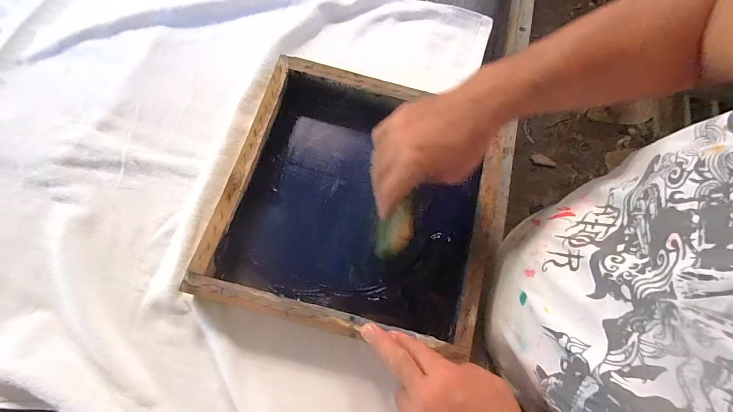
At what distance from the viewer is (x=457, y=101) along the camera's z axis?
1.091ft

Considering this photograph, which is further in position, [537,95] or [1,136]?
[1,136]

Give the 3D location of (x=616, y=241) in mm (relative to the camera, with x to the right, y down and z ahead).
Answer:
(209, 30, 290)

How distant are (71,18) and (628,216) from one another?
2.587 feet

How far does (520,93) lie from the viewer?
31.5 cm

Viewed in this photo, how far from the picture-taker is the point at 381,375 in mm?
410

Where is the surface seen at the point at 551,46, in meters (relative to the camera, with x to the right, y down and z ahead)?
(0.171, -0.147, 0.321)

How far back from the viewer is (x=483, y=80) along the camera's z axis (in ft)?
1.085

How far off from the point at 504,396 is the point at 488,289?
140mm

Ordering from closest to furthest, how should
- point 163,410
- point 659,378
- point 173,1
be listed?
point 659,378, point 163,410, point 173,1

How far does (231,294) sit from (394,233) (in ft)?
0.634

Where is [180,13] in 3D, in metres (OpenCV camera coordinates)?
(-0.289, -0.300, 0.550)

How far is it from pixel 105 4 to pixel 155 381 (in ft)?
1.894

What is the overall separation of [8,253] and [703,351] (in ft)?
2.269

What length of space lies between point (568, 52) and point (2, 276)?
0.677 meters

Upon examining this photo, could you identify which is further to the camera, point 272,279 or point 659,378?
point 272,279

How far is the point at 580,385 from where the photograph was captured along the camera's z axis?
0.272 m

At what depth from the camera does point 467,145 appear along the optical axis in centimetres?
32.4

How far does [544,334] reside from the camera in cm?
31.1

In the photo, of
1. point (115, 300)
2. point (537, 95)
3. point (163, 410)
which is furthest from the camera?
point (115, 300)

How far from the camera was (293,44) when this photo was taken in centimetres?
55.5

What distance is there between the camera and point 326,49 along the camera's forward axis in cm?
55.7

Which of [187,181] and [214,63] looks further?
[214,63]
